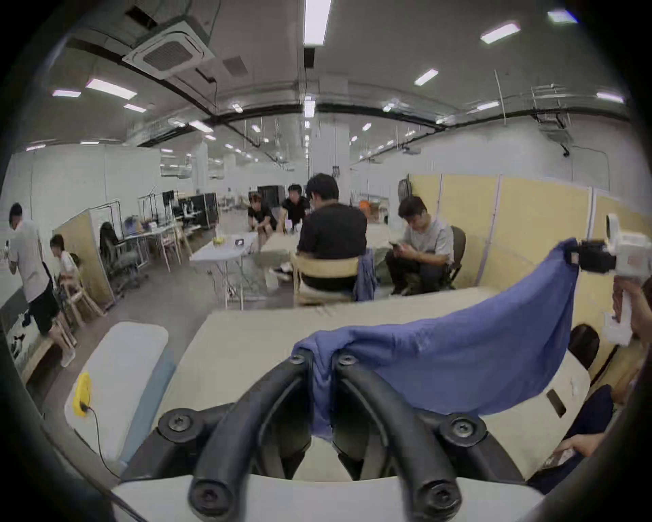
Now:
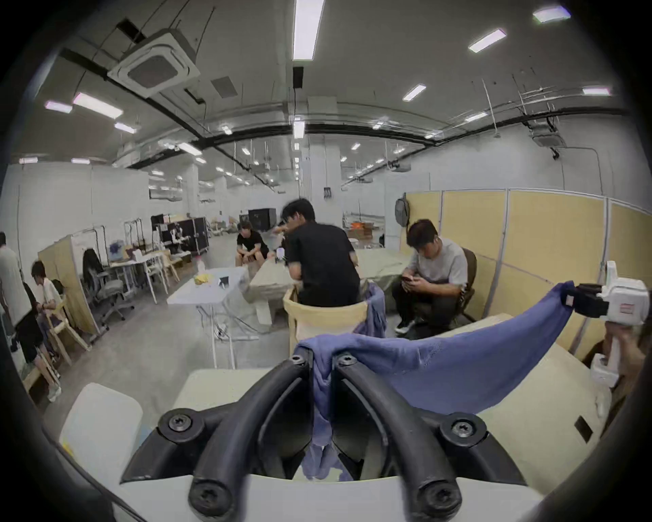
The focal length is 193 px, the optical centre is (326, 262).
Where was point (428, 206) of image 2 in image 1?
[428, 188]
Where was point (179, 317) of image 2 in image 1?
[191, 284]
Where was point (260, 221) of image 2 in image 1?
[269, 198]
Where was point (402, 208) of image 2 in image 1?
[404, 189]
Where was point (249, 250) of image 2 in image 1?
[259, 222]
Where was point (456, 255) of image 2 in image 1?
[443, 228]
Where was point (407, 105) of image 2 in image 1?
[418, 89]
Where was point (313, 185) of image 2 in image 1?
[323, 163]
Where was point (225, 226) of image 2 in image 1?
[234, 202]
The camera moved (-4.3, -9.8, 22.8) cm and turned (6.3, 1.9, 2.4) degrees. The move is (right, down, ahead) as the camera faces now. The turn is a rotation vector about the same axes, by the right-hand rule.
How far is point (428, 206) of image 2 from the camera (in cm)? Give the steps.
Match in image 1: (428, 188)
Lens distortion: too large to triangulate
Depth by eye ~ 237.5 cm
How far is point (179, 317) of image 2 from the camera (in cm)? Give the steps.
Match in image 1: (191, 284)
Lens distortion: too large to triangulate
Depth by eye ~ 198.6 cm
